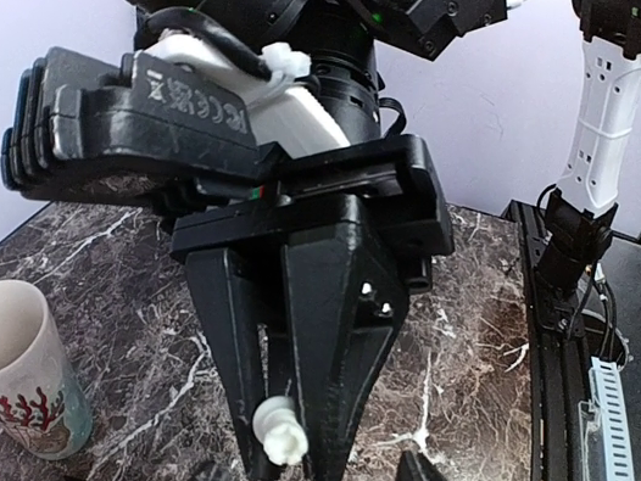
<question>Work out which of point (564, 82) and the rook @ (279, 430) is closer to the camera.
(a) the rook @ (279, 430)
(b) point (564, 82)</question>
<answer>a</answer>
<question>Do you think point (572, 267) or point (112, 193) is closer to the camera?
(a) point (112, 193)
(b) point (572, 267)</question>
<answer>a</answer>
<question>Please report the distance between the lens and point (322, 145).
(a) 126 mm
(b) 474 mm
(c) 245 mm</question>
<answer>a</answer>
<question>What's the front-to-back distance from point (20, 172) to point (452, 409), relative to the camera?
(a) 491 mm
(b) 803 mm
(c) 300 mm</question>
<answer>c</answer>
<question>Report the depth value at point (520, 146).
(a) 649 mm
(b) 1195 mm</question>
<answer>a</answer>
